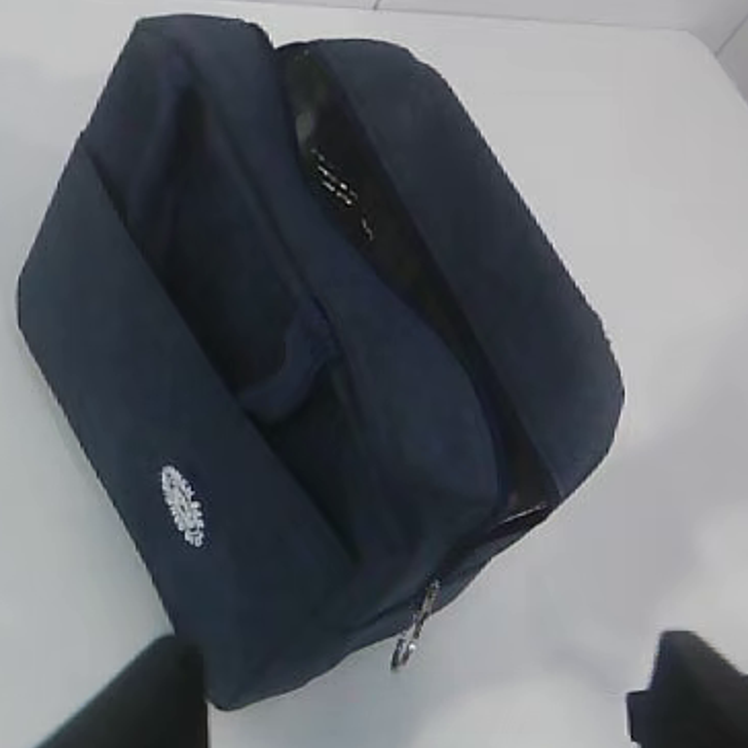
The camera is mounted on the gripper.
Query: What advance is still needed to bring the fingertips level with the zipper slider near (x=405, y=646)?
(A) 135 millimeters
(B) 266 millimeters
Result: (B) 266 millimeters
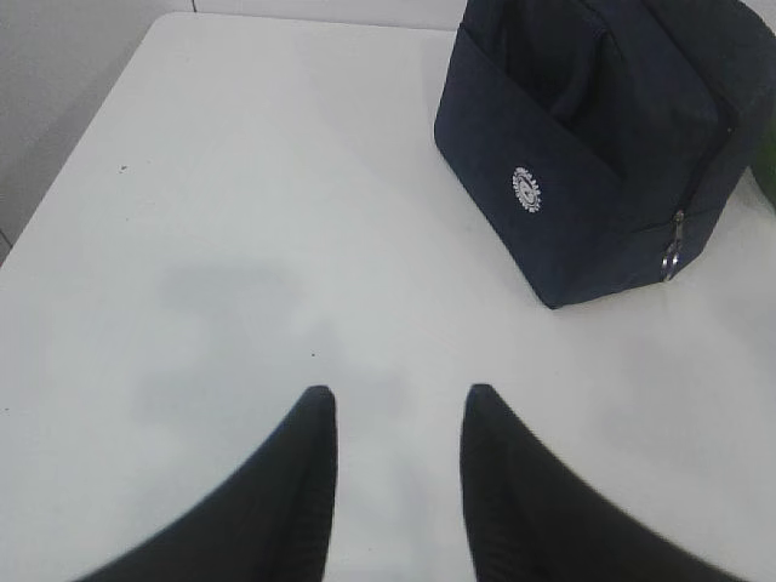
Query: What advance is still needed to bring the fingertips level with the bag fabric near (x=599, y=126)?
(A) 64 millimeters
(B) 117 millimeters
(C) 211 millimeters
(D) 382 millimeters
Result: (C) 211 millimeters
